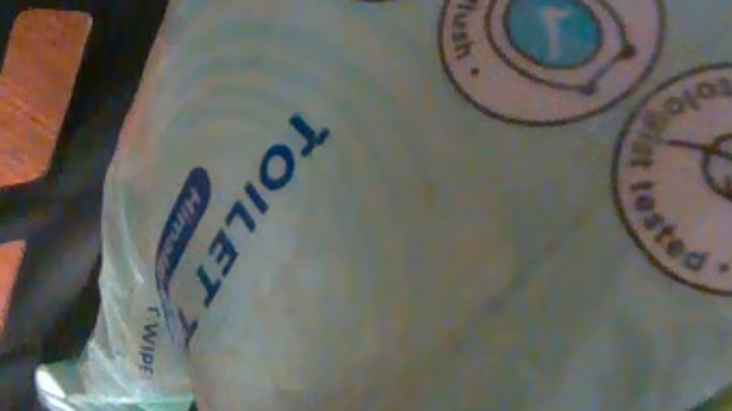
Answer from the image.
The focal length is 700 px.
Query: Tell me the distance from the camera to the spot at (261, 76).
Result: Approximately 2.8 in
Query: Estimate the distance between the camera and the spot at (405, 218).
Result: Approximately 2.6 in
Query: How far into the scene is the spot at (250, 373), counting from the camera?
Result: Approximately 2.8 in
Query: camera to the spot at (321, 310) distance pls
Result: Approximately 2.7 in
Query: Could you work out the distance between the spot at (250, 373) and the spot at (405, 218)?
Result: Approximately 0.9 in
